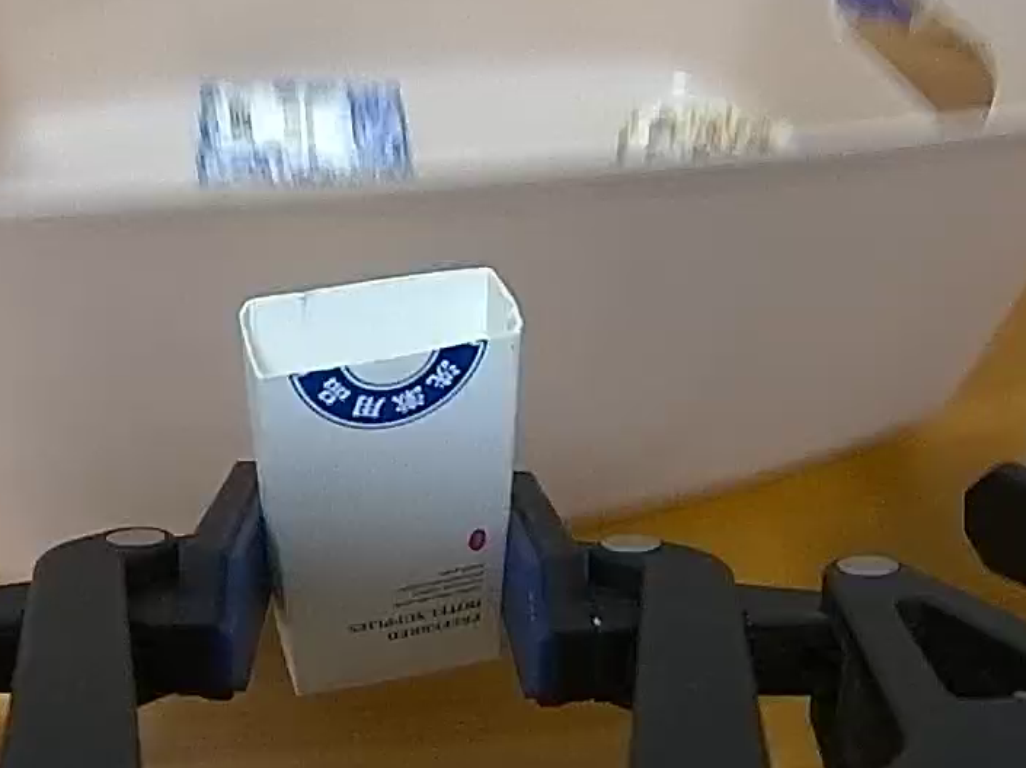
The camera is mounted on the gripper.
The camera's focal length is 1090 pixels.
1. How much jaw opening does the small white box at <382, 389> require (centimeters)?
2.9 centimeters.
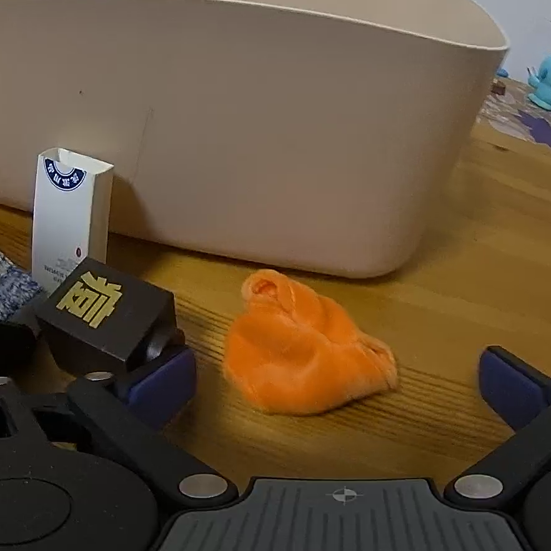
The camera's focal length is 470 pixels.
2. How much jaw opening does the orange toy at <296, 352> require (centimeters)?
5.5 centimeters.
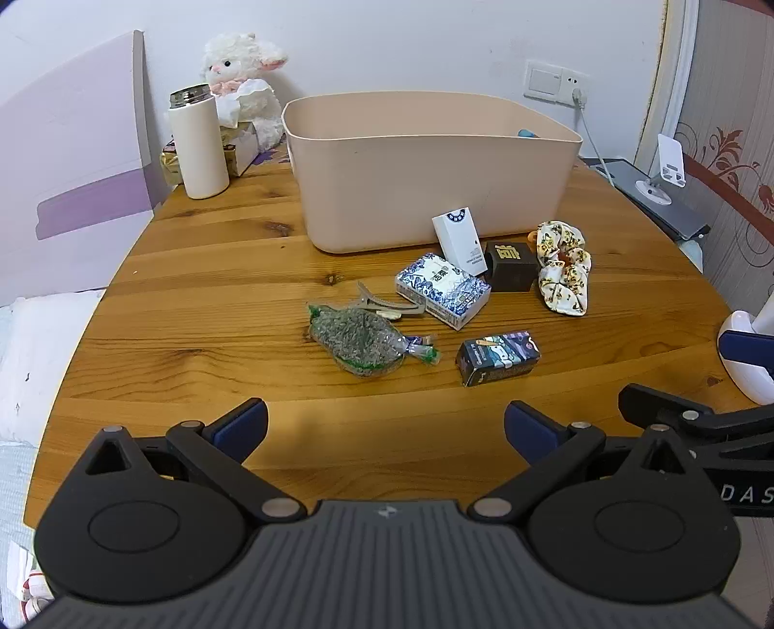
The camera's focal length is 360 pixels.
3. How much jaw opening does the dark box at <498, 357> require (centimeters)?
3.0 centimeters.
